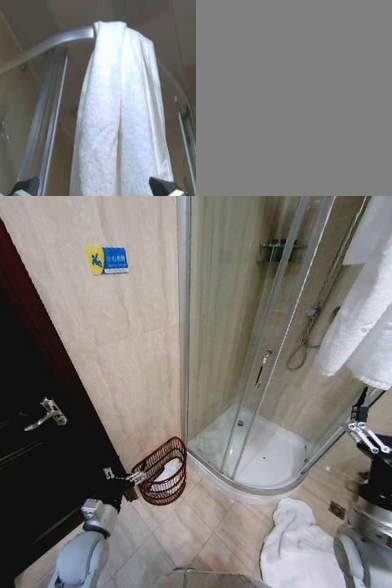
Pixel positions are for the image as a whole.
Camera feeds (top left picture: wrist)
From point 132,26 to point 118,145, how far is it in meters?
0.852

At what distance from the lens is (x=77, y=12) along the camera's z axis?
127.6 cm

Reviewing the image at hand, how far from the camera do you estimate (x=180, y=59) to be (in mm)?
1397

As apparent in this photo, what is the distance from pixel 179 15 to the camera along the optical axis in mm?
1258

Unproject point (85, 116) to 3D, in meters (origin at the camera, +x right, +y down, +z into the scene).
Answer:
(-0.031, 0.035, 0.566)

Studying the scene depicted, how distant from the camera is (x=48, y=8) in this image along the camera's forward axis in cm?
127.4

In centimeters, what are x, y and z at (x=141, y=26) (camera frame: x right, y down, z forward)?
(23.3, -29.4, 130.0)

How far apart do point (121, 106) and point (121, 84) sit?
68 mm

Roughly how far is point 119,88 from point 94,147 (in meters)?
0.187

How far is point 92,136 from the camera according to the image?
0.533 metres

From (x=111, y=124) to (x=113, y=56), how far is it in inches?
9.37

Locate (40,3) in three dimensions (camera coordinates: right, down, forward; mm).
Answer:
(-315, -389, 1260)

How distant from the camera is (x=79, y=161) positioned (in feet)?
1.638

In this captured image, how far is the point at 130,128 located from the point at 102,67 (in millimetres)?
197

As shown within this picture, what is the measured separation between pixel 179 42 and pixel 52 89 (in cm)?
83.2

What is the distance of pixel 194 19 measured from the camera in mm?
1266

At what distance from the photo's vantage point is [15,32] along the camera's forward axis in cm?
135.6

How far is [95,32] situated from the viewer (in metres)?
0.892
